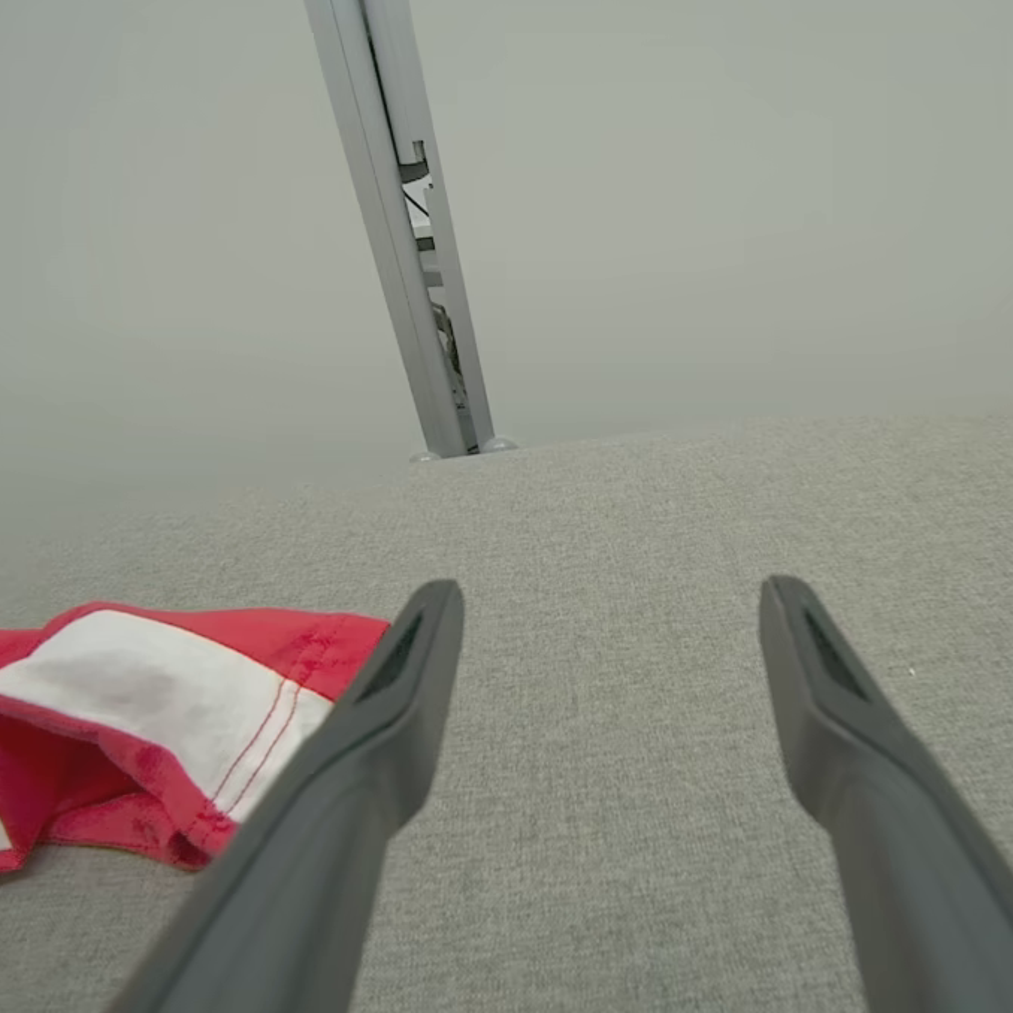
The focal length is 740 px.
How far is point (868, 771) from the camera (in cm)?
7.5
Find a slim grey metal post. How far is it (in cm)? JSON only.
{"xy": [393, 191], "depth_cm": 59.5}
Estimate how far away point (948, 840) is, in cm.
6.7
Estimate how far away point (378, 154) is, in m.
0.579
